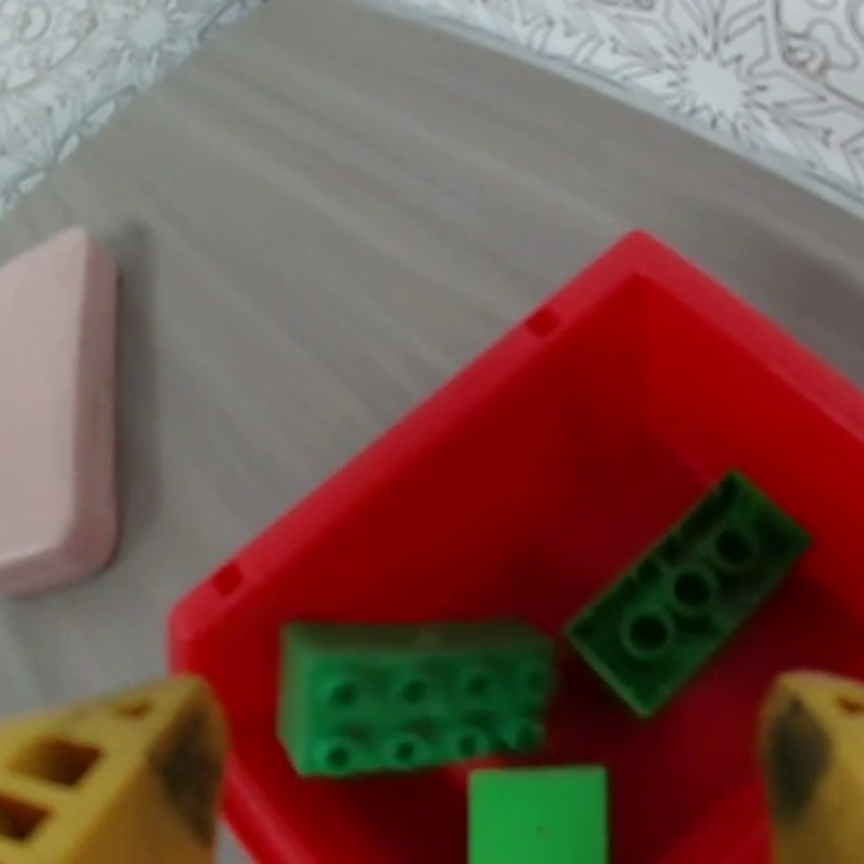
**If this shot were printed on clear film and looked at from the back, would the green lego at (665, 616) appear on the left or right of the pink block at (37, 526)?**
left

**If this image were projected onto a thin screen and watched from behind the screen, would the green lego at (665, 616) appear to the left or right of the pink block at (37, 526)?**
left

